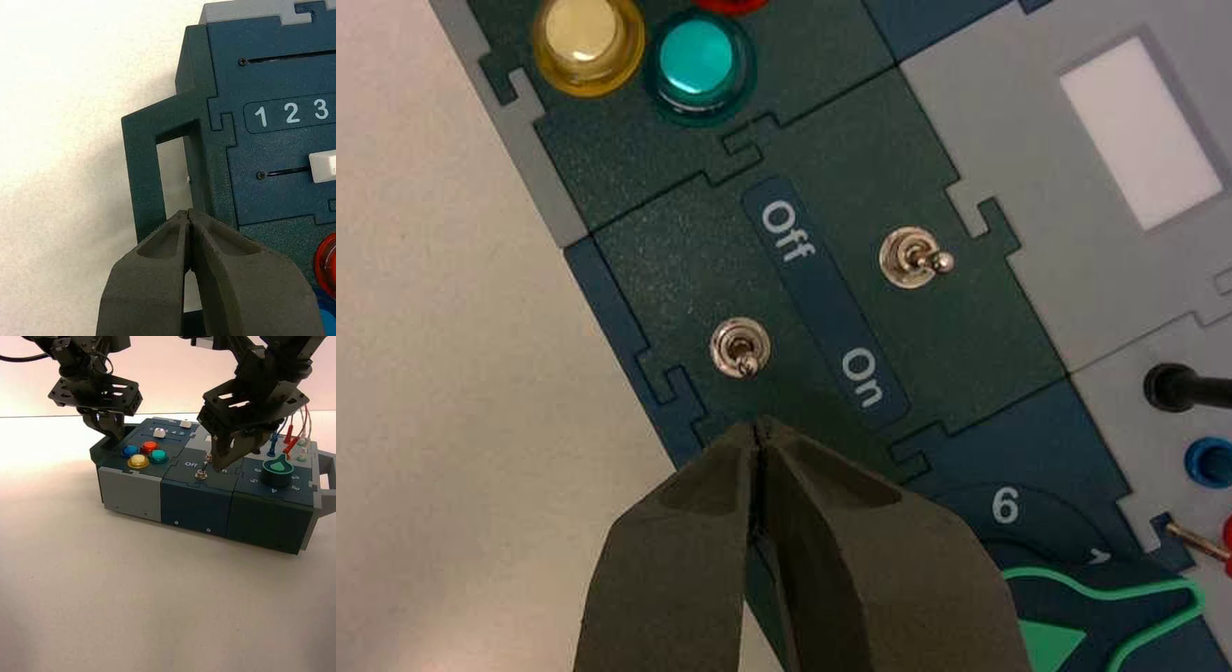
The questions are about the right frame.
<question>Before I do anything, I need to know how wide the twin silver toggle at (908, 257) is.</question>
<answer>~1.6 cm.</answer>
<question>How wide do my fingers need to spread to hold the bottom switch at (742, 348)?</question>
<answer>~1.7 cm.</answer>
